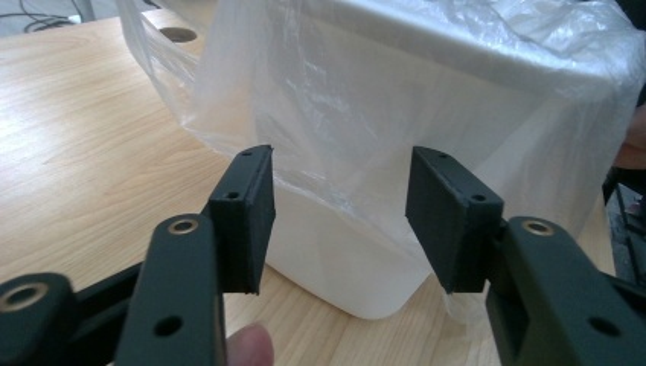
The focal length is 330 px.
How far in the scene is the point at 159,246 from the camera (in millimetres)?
68

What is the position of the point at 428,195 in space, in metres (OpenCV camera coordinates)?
(0.030, 0.004, 0.095)

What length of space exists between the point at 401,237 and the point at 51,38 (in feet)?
1.423

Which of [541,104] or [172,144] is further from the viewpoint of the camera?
[172,144]

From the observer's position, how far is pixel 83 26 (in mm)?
393

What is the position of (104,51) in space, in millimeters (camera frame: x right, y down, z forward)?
(-239, -144, 358)

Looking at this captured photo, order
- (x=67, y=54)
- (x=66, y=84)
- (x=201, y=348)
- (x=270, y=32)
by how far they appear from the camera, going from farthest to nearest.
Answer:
(x=67, y=54)
(x=66, y=84)
(x=270, y=32)
(x=201, y=348)

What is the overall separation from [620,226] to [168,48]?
70.32 inches

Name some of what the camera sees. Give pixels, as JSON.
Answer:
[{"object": "clear plastic bag", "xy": [358, 115]}]

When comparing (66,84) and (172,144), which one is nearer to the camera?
(172,144)

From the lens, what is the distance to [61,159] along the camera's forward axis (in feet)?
0.772

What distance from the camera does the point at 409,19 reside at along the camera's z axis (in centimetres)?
9.3

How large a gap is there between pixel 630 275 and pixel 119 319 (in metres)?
1.551

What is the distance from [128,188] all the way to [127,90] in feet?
0.441

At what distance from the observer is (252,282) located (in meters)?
0.083

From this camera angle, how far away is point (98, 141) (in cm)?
25.6

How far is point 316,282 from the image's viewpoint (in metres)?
0.189

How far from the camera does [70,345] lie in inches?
2.27
